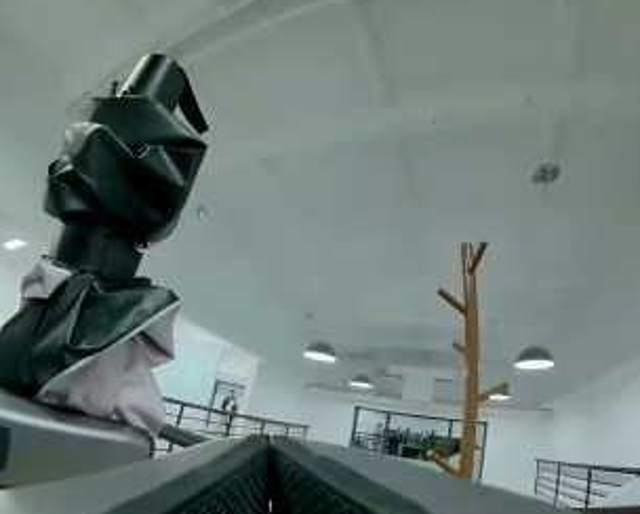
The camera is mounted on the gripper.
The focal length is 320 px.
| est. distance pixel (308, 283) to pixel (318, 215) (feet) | 6 |
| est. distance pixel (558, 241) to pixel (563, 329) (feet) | 8 |
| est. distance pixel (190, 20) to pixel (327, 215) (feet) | 9 |
